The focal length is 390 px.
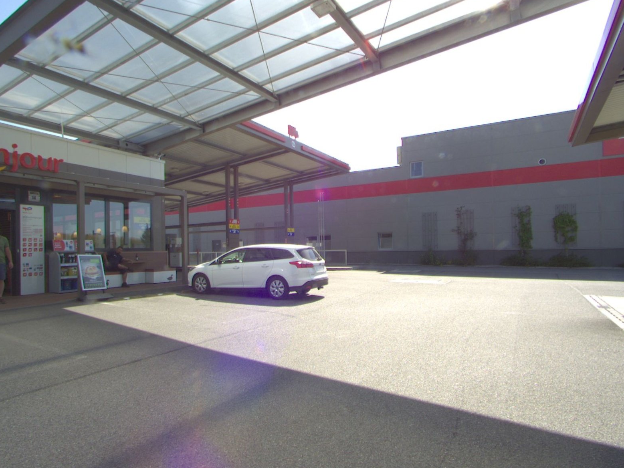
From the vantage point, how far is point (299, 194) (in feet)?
111

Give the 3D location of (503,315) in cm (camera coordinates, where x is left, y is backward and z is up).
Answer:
(-416, -884, -172)

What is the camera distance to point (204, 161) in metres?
21.4

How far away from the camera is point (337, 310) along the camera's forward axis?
917 cm

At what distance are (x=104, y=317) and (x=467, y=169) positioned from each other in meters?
25.6

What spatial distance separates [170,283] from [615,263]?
24734mm

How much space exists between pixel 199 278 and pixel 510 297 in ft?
30.5

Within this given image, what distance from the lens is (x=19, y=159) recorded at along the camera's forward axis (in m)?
8.69

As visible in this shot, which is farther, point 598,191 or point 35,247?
point 598,191

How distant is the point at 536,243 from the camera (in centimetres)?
2573

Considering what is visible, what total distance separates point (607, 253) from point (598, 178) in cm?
429

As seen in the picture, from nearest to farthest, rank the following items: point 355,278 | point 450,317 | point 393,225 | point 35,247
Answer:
point 450,317
point 35,247
point 355,278
point 393,225

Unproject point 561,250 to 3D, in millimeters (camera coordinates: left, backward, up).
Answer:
(-15213, -25067, -974)

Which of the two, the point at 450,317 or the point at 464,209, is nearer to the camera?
the point at 450,317

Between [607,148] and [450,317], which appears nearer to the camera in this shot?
[450,317]

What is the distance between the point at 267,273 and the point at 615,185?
23.2m

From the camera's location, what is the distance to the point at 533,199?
25859mm

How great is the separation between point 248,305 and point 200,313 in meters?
1.55

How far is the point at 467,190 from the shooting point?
2767cm

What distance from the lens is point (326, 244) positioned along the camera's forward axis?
32.8 m

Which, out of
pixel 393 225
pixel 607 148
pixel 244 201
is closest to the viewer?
pixel 607 148

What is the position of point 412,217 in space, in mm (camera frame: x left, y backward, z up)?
(-7285, -29405, 1142)

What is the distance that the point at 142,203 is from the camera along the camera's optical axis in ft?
49.2
